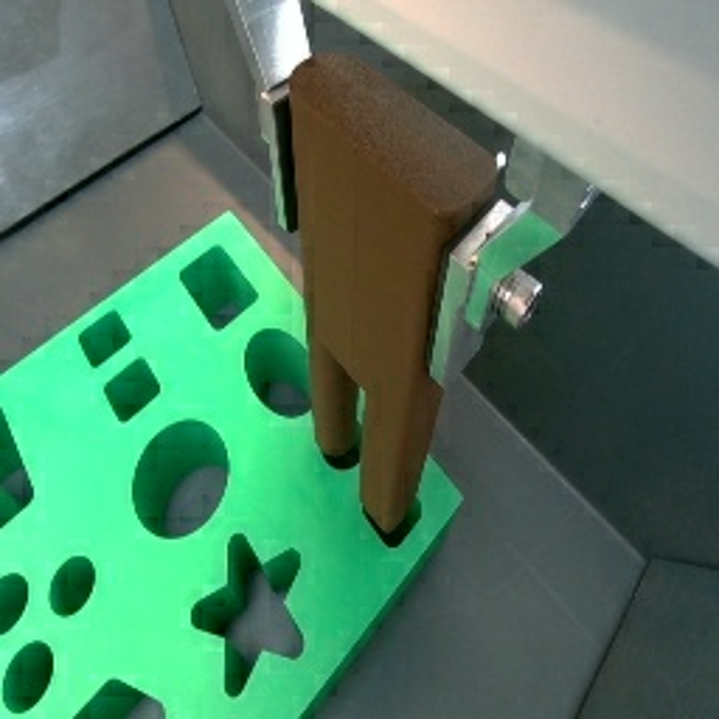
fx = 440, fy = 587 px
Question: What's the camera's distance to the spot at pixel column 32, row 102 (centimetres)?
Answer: 38.7 cm

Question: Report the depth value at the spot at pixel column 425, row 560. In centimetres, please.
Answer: 25.2 cm

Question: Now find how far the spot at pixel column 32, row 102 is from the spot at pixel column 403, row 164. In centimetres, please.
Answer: 42.9 cm

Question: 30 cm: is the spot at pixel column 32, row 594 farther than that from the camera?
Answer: No

